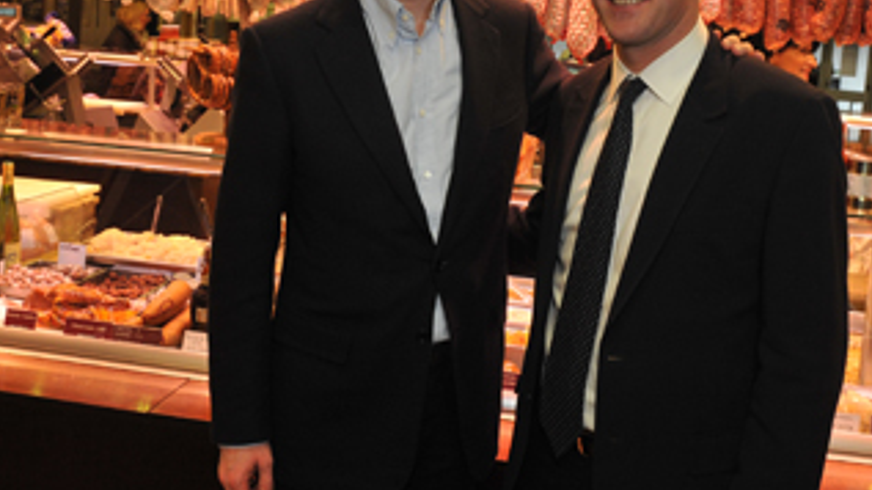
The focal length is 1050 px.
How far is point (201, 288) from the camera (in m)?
3.053
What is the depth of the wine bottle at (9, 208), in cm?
344.5
